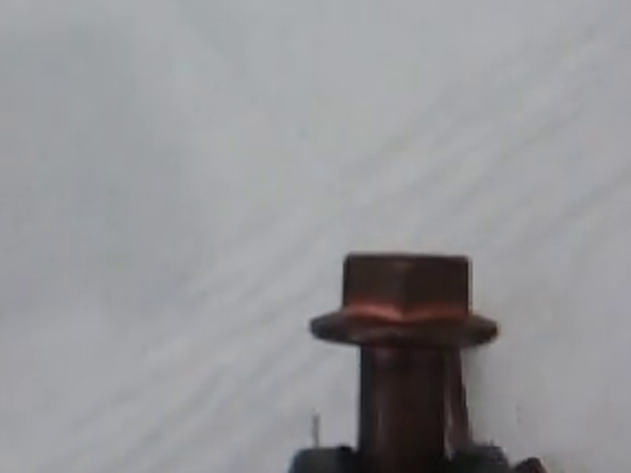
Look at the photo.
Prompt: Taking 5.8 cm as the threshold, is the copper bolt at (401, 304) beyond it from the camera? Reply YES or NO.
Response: YES

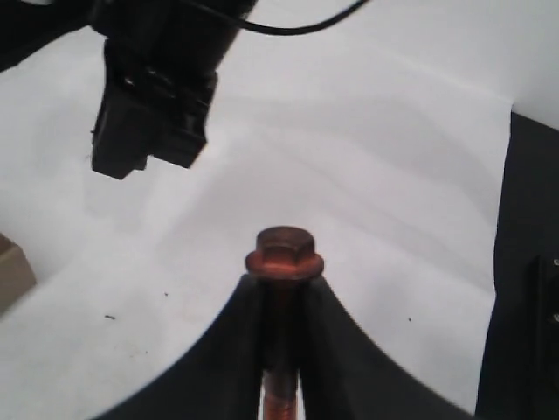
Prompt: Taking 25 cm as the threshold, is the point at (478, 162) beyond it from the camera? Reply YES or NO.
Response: YES

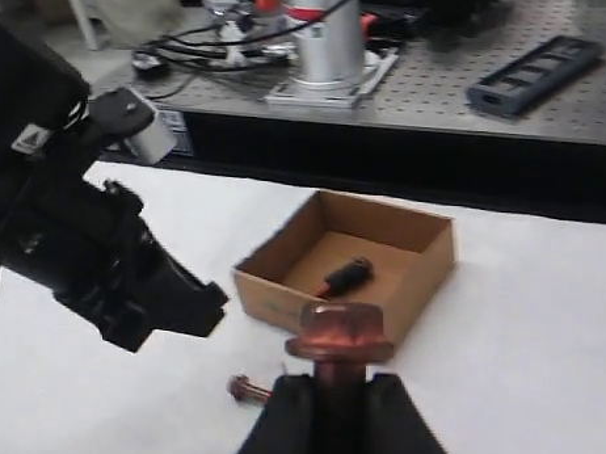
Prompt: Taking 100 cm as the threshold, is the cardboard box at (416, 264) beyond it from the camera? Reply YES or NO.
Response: NO

